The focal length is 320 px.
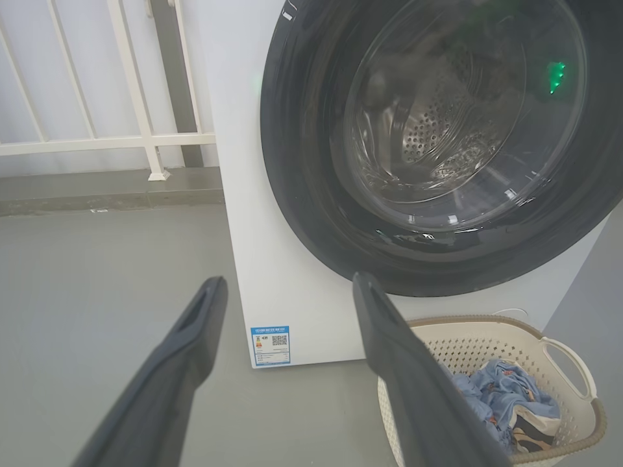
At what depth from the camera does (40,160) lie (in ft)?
3.297

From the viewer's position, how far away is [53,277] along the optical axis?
78.0 cm

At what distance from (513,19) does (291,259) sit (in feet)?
1.269

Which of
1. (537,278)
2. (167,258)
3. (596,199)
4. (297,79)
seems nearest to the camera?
(297,79)

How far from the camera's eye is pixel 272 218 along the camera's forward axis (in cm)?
41.8

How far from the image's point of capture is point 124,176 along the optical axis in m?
1.033

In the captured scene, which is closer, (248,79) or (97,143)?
(248,79)

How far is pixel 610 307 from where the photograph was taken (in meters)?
0.779

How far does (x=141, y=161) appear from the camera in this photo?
105.0 cm

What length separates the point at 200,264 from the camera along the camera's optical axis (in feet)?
2.704

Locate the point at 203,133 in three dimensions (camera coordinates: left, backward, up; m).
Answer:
(0.315, -0.914, 0.289)

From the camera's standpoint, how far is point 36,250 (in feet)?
2.828

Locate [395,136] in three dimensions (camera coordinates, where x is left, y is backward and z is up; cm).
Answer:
(-11.4, -43.7, 13.1)

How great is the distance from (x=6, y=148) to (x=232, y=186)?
1015 millimetres

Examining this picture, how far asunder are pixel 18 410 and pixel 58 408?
68 mm

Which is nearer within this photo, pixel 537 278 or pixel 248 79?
pixel 248 79

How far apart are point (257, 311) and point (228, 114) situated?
298mm

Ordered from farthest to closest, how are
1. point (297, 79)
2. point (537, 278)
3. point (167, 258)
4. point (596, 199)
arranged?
point (167, 258), point (537, 278), point (596, 199), point (297, 79)

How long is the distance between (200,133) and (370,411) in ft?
2.680

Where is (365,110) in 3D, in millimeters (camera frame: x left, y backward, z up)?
(-67, -397, 152)

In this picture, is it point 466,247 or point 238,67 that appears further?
point 466,247

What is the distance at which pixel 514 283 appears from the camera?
21.79 inches

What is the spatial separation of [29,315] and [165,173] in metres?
0.519
